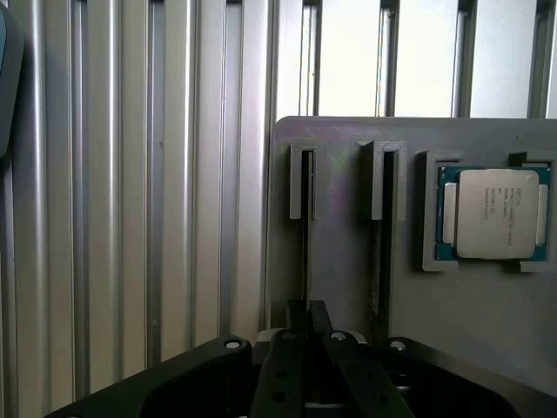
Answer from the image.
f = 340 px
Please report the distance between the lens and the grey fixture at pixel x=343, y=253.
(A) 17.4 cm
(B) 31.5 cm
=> A
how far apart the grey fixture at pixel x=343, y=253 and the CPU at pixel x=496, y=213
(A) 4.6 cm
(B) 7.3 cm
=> B
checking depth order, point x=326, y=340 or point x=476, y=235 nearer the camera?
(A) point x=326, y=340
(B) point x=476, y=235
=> A
